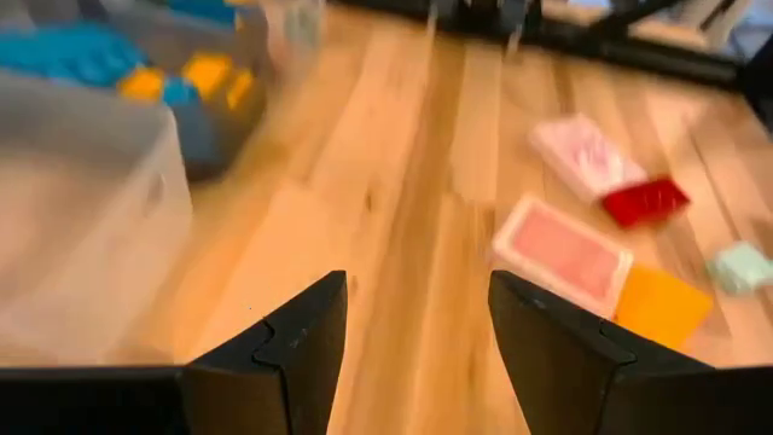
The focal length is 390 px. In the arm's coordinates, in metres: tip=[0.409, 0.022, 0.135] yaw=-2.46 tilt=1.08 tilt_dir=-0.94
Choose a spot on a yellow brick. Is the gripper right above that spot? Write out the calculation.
Yellow brick: at (664, 308)
Spot straight below the gripper: (380, 427)
Offset right in the picture: about 0.170 m
Offset up in the picture: about 0.060 m
Picture right, in the arm's axes = (cos(yaw), sin(yaw)) = (cos(-2.46), sin(-2.46)) = (-0.777, -0.630)
Picture up, in the arm's axes = (-sin(yaw), cos(yaw)) = (0.630, -0.777)
Move = offset right * picture right + offset up * picture up = 0.170 * (-0.777, -0.630) + 0.060 * (0.630, -0.777) = (-0.094, -0.154) m
New position = tip + move = (0.409, 0.022) + (-0.094, -0.154) = (0.315, -0.132) m
Length of the move = sqrt((-0.094)^2 + (-0.154)^2) = 0.180 m
Lined up (within 0.02 m)? 0.180 >= 0.02, so no
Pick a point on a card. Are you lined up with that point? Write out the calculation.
Card: at (562, 255)
Spot straight below the gripper: (380, 427)
Offset right in the picture: about 0.128 m
Offset up in the picture: about 0.111 m
Picture right, in the arm's axes = (cos(yaw), sin(yaw)) = (cos(-2.46), sin(-2.46)) = (-0.777, -0.630)
Picture up, in the arm's axes = (-sin(yaw), cos(yaw)) = (0.630, -0.777)
Move = offset right * picture right + offset up * picture up = 0.128 * (-0.777, -0.630) + 0.111 * (0.630, -0.777) = (-0.030, -0.167) m
New position = tip + move = (0.409, 0.022) + (-0.030, -0.167) = (0.379, -0.145) m
Length of the move = sqrt((-0.030)^2 + (-0.167)^2) = 0.170 m
Lined up (within 0.02 m)? 0.170 >= 0.02, so no
